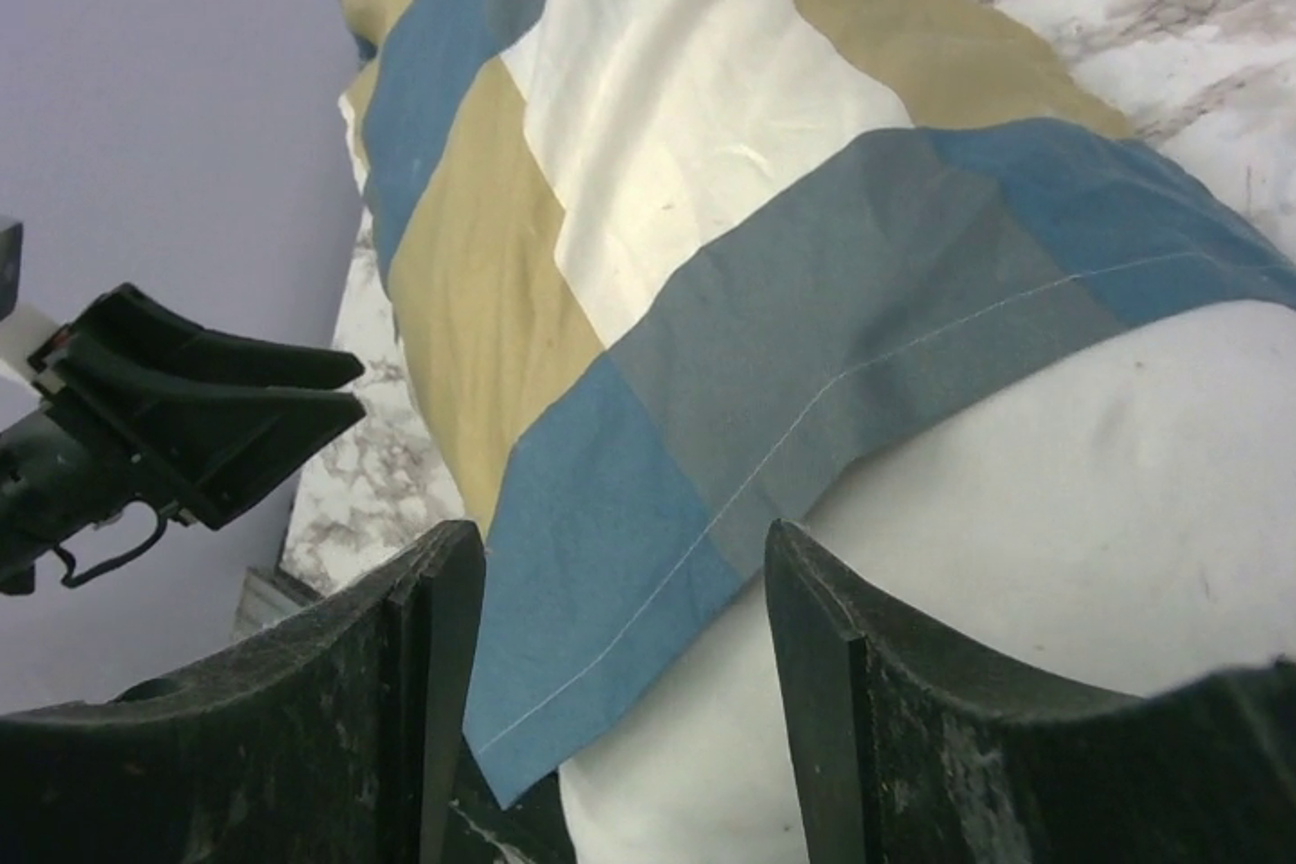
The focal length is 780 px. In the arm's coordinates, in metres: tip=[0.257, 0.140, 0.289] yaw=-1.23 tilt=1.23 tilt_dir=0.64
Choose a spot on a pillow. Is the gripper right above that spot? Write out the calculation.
Pillow: at (1125, 540)
Going straight down, the gripper lands at: (826, 563)
Offset right in the picture ≈ 0.065 m
Offset up in the picture ≈ 0.004 m
Picture right, in the arm's axes = (cos(yaw), sin(yaw)) = (cos(-1.23), sin(-1.23)) = (0.334, -0.942)
Picture up, in the arm's axes = (-sin(yaw), cos(yaw)) = (0.942, 0.334)
Move = offset right * picture right + offset up * picture up = 0.065 * (0.334, -0.942) + 0.004 * (0.942, 0.334) = (0.025, -0.060) m
New position = tip + move = (0.257, 0.140) + (0.025, -0.060) = (0.282, 0.080) m
Distance to move = sqrt(0.025^2 + (-0.060)^2) = 0.065 m
Lined up (within 0.02 m)? 0.065 >= 0.02, so no
